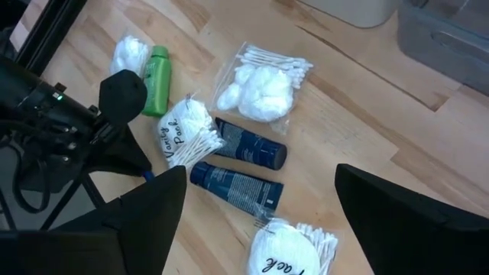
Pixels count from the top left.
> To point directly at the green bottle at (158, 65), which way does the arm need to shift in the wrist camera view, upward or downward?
Should be up.
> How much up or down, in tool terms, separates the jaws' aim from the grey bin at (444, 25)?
Shift 2.7 inches up to line up.
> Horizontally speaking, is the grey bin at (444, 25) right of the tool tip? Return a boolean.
True
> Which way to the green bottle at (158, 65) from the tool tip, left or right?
Left!
